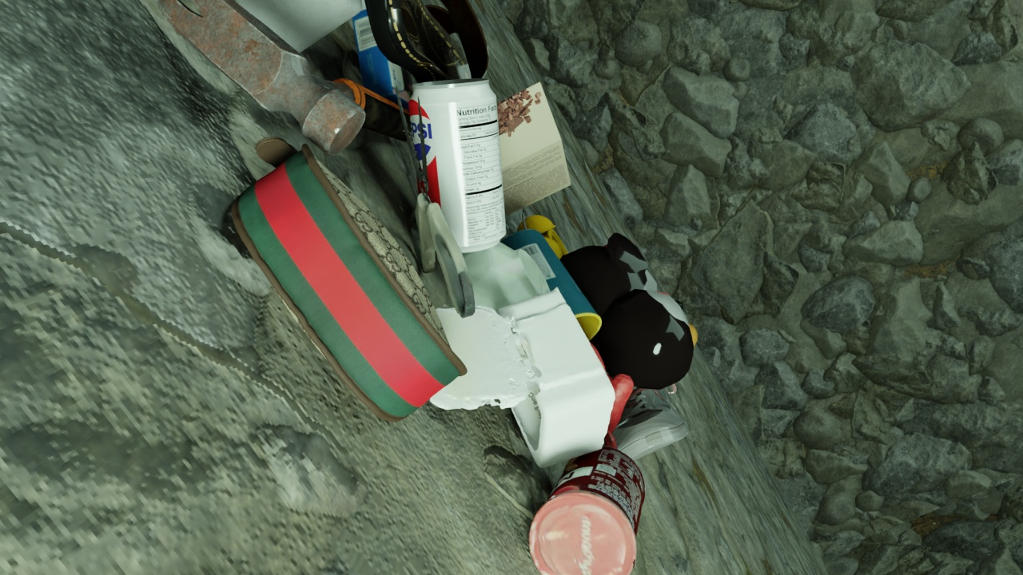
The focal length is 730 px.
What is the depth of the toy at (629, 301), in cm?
78.8
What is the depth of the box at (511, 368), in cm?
52.7
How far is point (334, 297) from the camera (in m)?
0.385
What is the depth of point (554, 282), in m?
0.711
